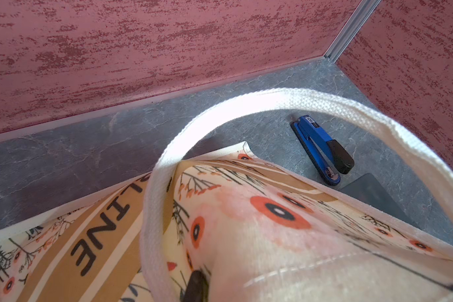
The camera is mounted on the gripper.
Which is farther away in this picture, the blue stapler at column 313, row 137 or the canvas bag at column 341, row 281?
the blue stapler
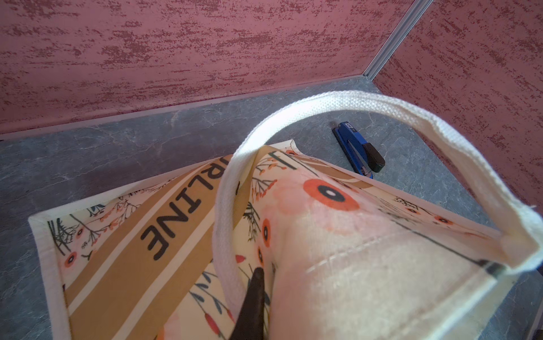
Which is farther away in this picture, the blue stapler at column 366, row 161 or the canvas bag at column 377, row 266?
the blue stapler
